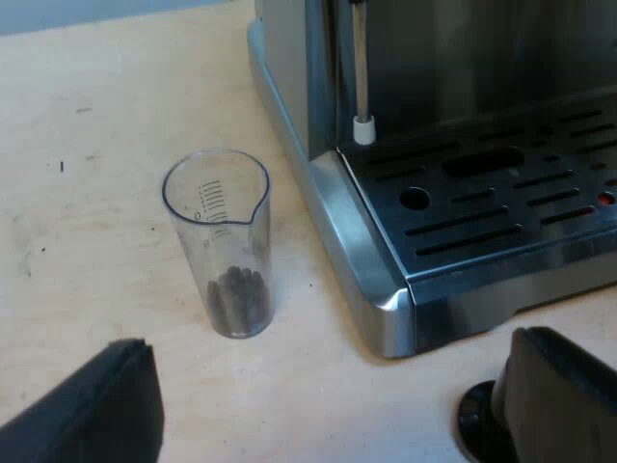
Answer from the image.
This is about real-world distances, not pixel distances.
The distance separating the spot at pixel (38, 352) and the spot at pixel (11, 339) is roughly 2 cm.
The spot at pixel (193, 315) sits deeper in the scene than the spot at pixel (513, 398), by 25 cm.
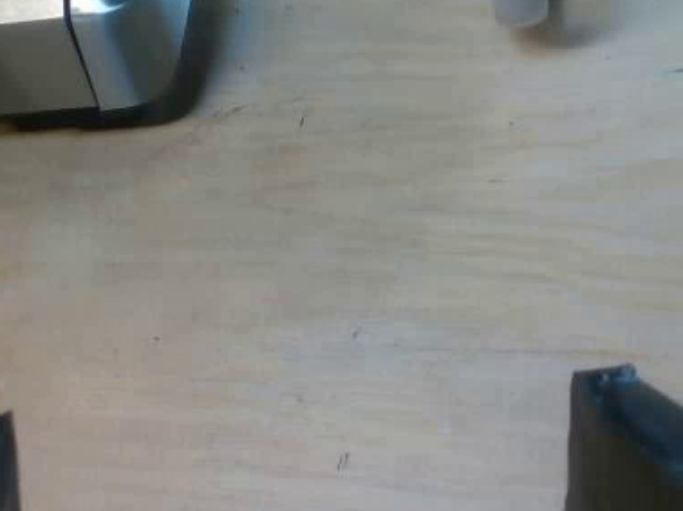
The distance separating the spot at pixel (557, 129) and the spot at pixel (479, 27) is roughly 5 cm.
